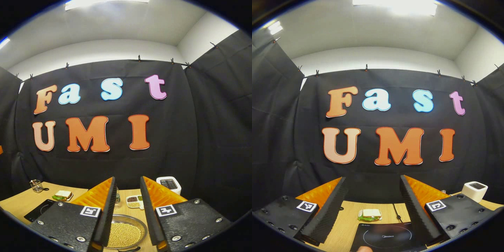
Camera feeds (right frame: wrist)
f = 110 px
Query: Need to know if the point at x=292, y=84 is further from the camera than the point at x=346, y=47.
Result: no
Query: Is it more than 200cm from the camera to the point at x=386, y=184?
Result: no
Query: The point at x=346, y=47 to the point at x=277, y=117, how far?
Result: I get 206cm.
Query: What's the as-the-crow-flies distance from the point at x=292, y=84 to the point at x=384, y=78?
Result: The distance is about 98cm.
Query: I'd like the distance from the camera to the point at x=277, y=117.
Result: Looks like 64cm.
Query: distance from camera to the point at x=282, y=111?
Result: Close to 71cm.
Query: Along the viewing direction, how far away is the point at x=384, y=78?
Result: The point at x=384, y=78 sits about 105cm away.
